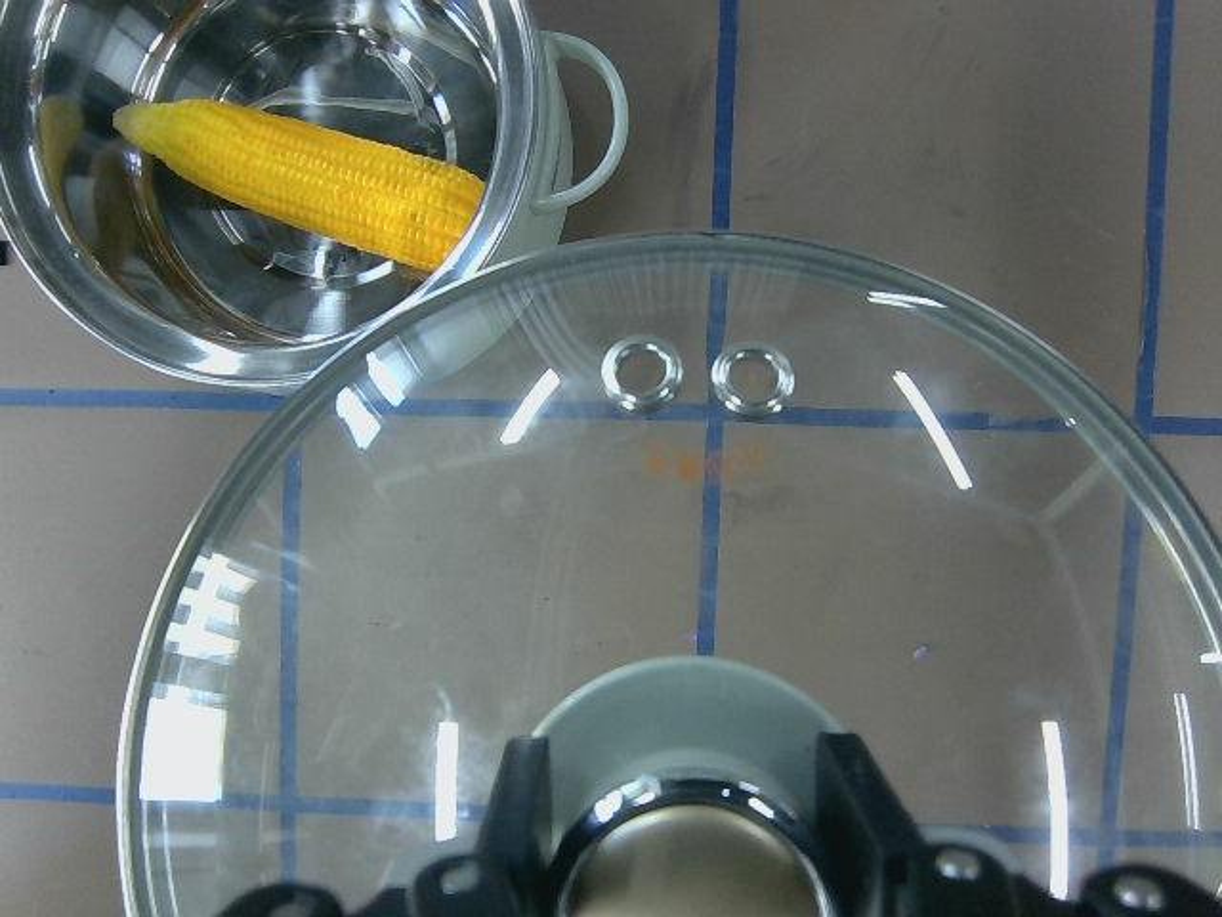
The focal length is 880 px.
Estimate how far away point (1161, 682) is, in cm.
47.1
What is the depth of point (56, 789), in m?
0.525
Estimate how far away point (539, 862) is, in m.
0.127
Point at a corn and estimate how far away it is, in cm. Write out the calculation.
Pixel: (401, 205)
Edges: (277, 219), (309, 122)
Span in the image = sqrt((309 - 277)^2 + (219 - 122)^2) = 102 px
Real span: about 4.7 cm
Depth = focal length * real span / span in the image = 880 * 4.7 / 102 = 40.5 cm
